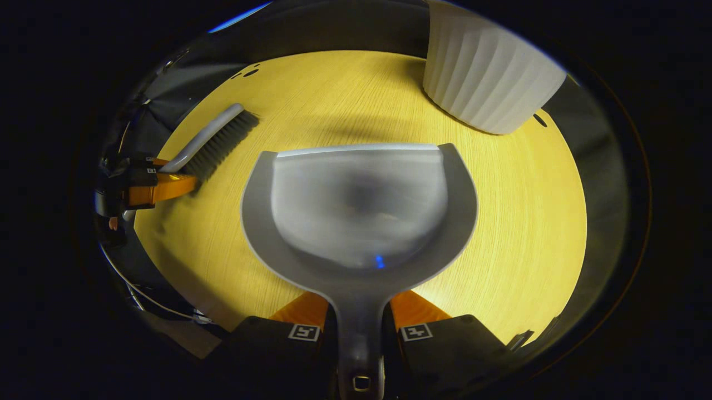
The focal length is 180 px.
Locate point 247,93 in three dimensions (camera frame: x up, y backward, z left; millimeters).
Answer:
(267, -248, 232)

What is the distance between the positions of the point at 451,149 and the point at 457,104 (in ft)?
0.28

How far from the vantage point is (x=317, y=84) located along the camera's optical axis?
0.23 metres

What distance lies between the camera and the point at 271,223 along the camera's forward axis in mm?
157

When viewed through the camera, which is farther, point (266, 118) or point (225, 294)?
point (266, 118)

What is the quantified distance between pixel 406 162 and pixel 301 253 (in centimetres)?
14.3

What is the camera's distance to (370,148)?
0.17m

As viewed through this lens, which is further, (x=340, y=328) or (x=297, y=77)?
(x=297, y=77)

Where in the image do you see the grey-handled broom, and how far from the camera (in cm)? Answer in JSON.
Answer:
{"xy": [214, 139], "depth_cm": 17.6}

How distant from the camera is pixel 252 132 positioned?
210 mm

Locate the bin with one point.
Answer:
(489,83)

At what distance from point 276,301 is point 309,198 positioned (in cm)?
13.2

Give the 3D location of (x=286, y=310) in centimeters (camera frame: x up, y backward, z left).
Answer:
(-7.6, -8.7, 4.4)

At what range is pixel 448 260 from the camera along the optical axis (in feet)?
0.36

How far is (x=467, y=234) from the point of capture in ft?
0.39

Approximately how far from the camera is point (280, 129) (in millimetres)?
207

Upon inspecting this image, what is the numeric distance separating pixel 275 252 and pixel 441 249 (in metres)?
0.14

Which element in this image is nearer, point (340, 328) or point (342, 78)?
point (340, 328)

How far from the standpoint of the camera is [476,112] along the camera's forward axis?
0.514ft
